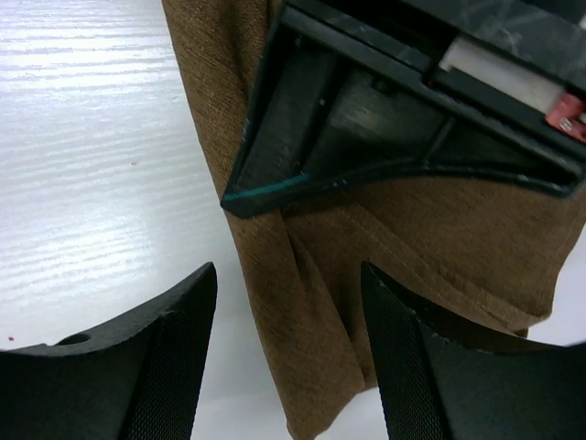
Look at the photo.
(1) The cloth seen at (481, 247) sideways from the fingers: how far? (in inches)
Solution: 5 inches right
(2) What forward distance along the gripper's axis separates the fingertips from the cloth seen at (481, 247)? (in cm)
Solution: 4 centimeters
